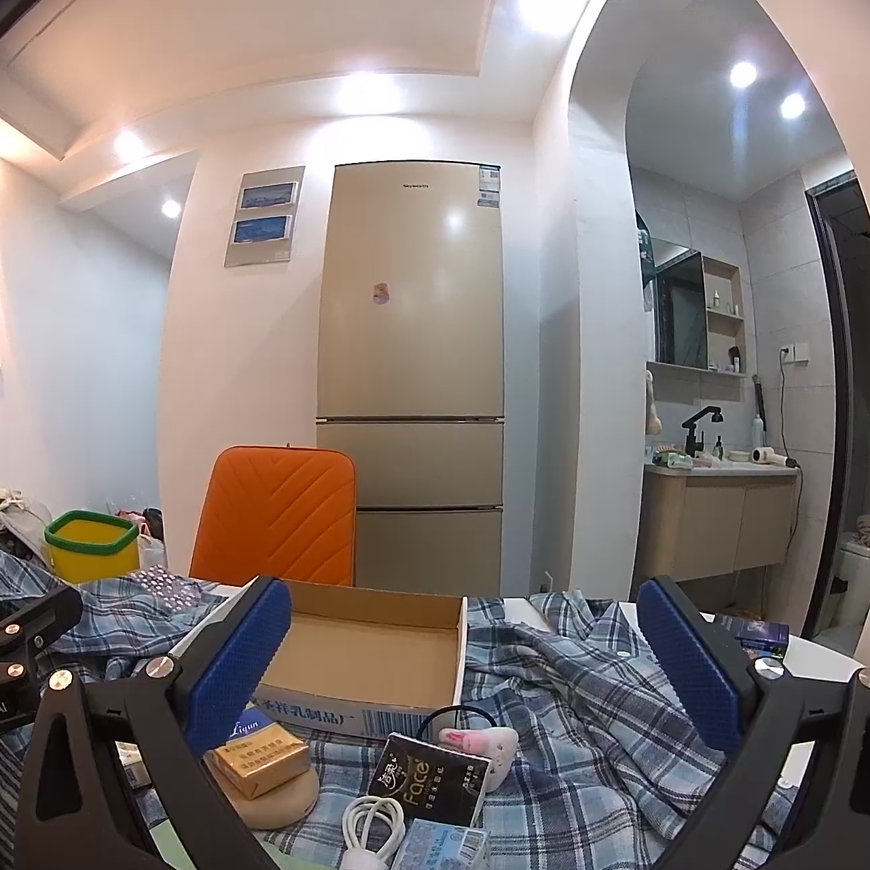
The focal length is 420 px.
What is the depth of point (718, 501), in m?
1.291
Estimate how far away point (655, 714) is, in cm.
22.8
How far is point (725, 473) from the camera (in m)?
1.285
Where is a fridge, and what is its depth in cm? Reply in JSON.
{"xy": [410, 318], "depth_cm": 109.2}
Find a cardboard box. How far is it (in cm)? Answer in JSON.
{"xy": [365, 662], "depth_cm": 34.8}
